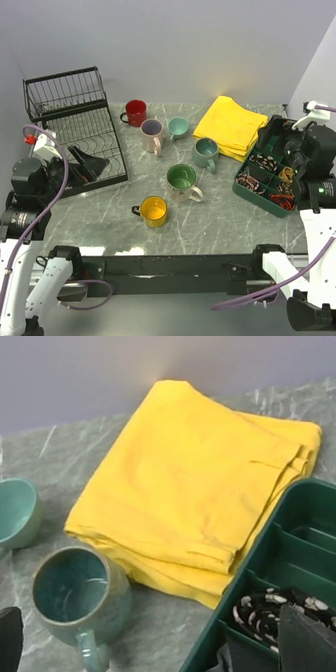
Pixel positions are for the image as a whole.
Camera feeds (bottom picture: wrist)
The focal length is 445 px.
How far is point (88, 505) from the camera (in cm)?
57.5
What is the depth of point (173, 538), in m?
0.526
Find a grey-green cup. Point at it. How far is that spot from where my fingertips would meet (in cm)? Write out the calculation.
Where the fingertips would meet: pixel (147, 618), depth: about 14.9 cm
Grey-green cup: pixel (78, 594), depth: about 53.6 cm
Ahead = object depth - fingertip depth = 53.6 - 14.9 = 38.7 cm
Right of the fingertips: about -9.7 cm
Down from the fingertips: about 1.9 cm
Distance = sqrt(ahead^2 + right^2 + down^2) = sqrt(38.7^2 + (-9.7)^2 + 1.9^2) = 39.9 cm
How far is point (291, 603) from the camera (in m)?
0.430
